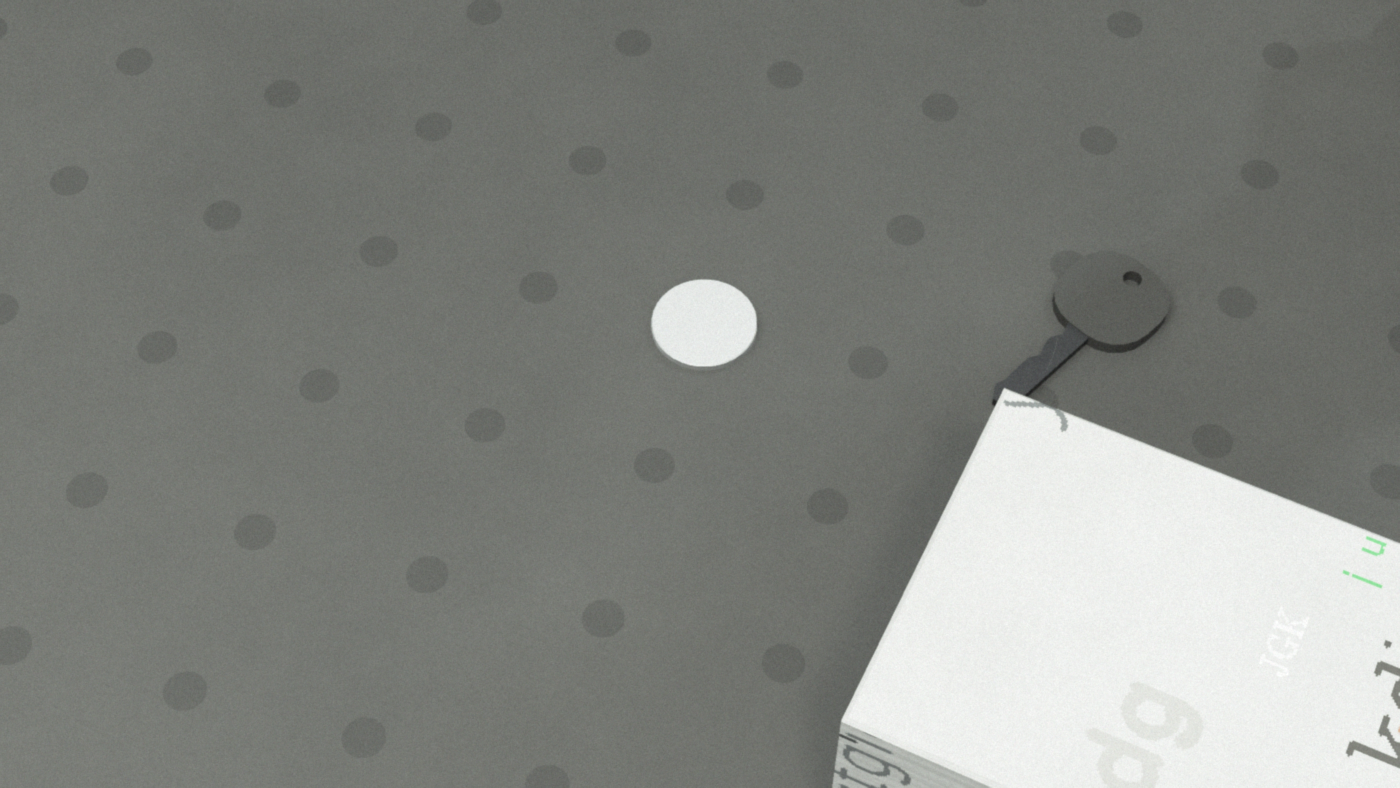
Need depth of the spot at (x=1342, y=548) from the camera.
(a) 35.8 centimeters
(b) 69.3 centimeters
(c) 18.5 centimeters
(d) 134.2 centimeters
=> (a) 35.8 centimeters
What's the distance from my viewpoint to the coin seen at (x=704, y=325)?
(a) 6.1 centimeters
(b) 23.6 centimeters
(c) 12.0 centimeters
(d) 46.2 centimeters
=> (d) 46.2 centimeters
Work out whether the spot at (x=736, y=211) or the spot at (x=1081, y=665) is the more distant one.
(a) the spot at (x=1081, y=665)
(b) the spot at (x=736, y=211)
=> (b) the spot at (x=736, y=211)
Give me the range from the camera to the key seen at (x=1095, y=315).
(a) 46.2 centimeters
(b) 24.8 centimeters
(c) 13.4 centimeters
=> (a) 46.2 centimeters
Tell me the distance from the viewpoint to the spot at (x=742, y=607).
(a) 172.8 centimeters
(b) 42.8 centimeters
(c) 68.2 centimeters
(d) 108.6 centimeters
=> (b) 42.8 centimeters
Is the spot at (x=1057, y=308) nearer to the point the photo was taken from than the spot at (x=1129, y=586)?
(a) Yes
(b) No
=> (b) No
